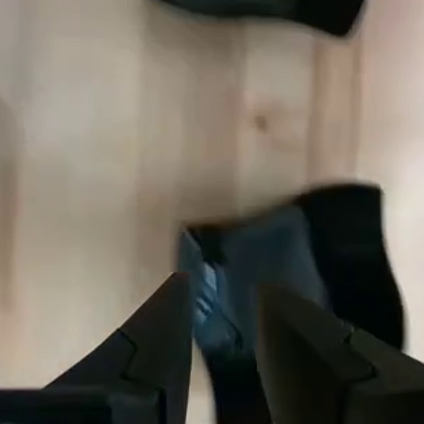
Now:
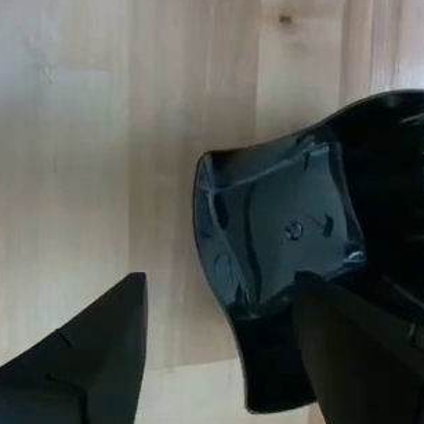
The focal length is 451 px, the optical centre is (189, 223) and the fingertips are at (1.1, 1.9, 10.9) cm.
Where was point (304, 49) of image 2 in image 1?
[276, 142]
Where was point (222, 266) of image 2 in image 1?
[205, 317]
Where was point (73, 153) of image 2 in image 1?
[94, 216]
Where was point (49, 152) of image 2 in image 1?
[76, 214]
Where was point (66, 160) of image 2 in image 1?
[90, 221]
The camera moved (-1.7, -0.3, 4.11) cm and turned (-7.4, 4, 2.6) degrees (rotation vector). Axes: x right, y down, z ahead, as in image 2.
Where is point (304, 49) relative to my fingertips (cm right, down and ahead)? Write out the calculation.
In image 1: (276, 142)
Lens distortion: small
Without the rotation = (276, 142) rotated by (7.4, -4, -2.6) degrees = (241, 78)
Disparity in x = 241 - 304 = -63 px
Pixels from centre = 241 - 189 = 52 px
Depth = (focal length * move right - pixels from centre * move ahead) / disparity = (451 * (-1.7) - 52 * 4.11) / (-63) = (-766.7 - 213.72) / (-63) = -980.42 / (-63) = 15.6 cm
Right of the camera = (x - centre x) * depth / focal length = (304 - 189) * 15.6 / 451 = 4.0 cm
Down from the camera = (y - centre y) * depth / focal length = (49 - 223) * 15.6 / 451 = -6.0 cm
From the fingertips = (right, down, depth) - fingertips = (4.0, -6.0, 15.6) - (1.1, 1.9, 10.9) = (2.9, -7.9, 4.7) cm
If I closed now, would that point be between the fingertips? no
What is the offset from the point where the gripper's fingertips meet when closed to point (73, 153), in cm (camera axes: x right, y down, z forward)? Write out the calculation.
In image 1: (94, 216)
Lens distortion: small, but the parallax is too slight for a reliable depth
Depth ~ 14.0 cm
Right of the camera = (x - centre x) * depth / focal length = (73 - 189) * 14.0 / 451 = -3.6 cm
Down from the camera = (y - centre y) * depth / focal length = (153 - 223) * 14.0 / 451 = -2.2 cm
From the fingertips = (right, down, depth) - fingertips = (-3.6, -2.2, 14.0) - (1.1, 1.9, 10.9) = (-4.7, -4.1, 3.1) cm
If I closed now, would that point be between the fingertips? no
